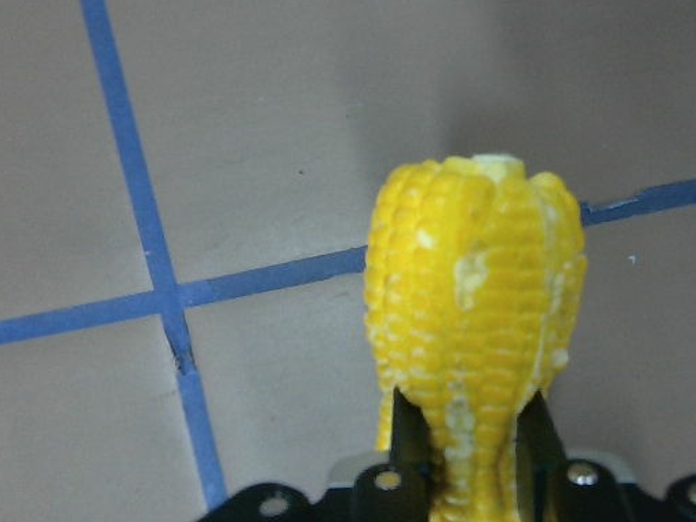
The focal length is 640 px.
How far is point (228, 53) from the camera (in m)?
0.255
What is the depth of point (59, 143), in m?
0.259
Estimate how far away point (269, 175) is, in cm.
25.8
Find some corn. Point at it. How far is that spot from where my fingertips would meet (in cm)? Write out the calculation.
Where the fingertips would meet: pixel (465, 425), depth ≈ 16.0 cm
Corn: pixel (477, 263), depth ≈ 14.4 cm
Ahead = object depth - fingertip depth = 14.4 - 16.0 = -1.6 cm
Right of the fingertips ≈ 0.2 cm
Down from the fingertips ≈ -4.3 cm
Total distance = √(ahead² + right² + down²) = √((-1.6)² + 0.2² + (-4.3)²) = 4.6 cm
